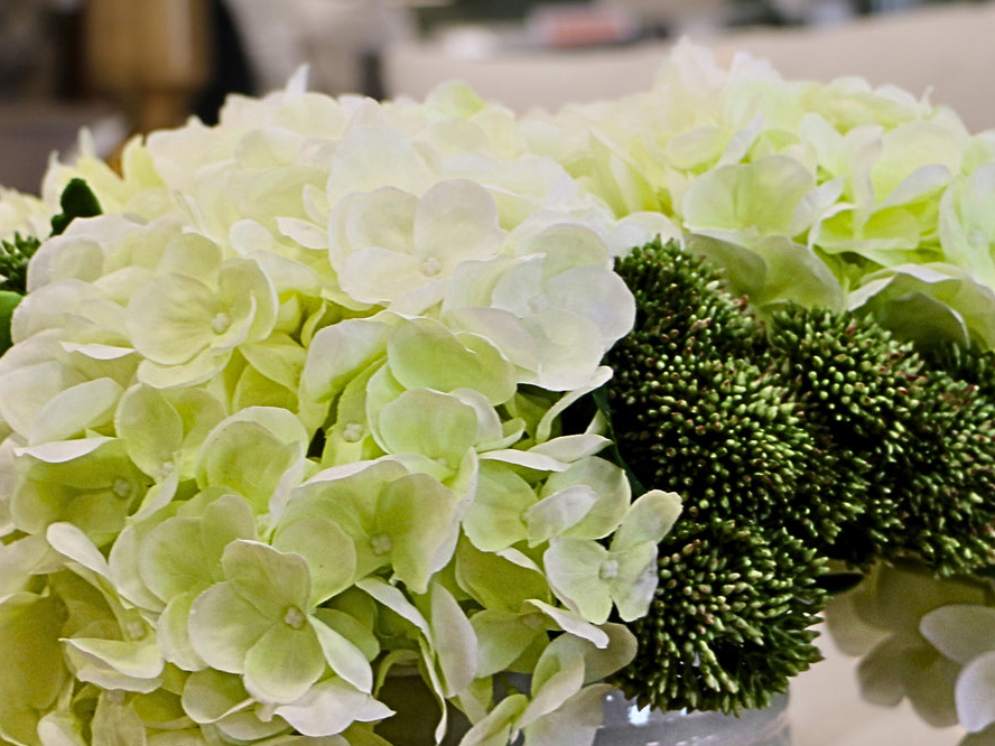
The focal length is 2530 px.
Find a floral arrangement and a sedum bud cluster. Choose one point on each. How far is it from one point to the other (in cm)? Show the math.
Floral arrangement: pixel (481, 467), depth ≈ 69.9 cm
Sedum bud cluster: pixel (793, 468), depth ≈ 72.1 cm
Gap in the image plane ≈ 8.9 cm
Depth gap = 72.1 - 69.9 = 2.2 cm
Distance = √(gap in the image plane² + depth gap²) = √(8.9² + 2.2²) = 9.2 cm
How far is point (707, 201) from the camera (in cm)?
76.6
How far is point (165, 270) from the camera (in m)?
0.717
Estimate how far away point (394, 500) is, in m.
0.689
